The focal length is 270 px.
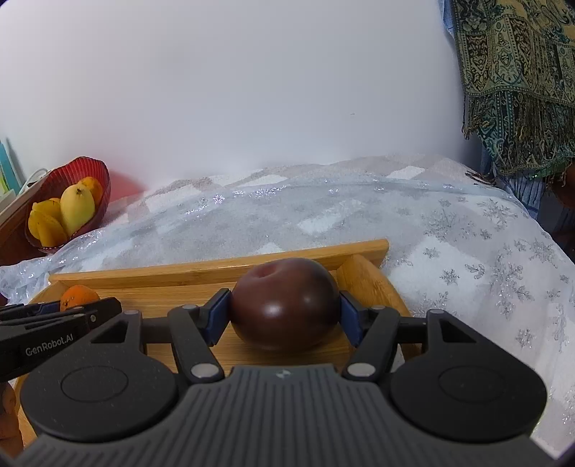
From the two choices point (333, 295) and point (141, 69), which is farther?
point (141, 69)

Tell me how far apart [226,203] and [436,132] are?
0.43m

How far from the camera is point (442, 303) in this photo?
0.17 m

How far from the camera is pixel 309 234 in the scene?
27.4 cm

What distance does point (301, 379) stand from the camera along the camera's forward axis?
0.177ft

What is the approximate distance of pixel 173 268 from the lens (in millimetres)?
219

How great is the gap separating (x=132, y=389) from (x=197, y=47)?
0.50 m

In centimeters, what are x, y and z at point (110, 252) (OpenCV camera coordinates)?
(-23.6, 3.1, 30.6)

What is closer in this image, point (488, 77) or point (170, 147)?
point (488, 77)

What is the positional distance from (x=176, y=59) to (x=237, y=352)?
0.48 meters

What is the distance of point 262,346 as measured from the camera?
0.400ft

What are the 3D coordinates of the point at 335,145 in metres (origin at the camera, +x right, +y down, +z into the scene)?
(0.097, -0.161, 0.489)

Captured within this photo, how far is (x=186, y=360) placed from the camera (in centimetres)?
6.0

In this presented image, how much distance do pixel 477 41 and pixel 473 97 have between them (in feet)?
0.39

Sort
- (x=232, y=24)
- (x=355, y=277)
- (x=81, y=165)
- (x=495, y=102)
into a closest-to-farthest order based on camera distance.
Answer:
(x=355, y=277)
(x=495, y=102)
(x=232, y=24)
(x=81, y=165)

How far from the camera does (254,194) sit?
1.221ft

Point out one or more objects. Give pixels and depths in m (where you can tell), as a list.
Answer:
- silvery snowflake cloth (468,252): 0.209 m
- patterned green shawl (517,78)
- dark purple plum (285,303): 0.114 m

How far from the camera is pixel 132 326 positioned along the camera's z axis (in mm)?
74
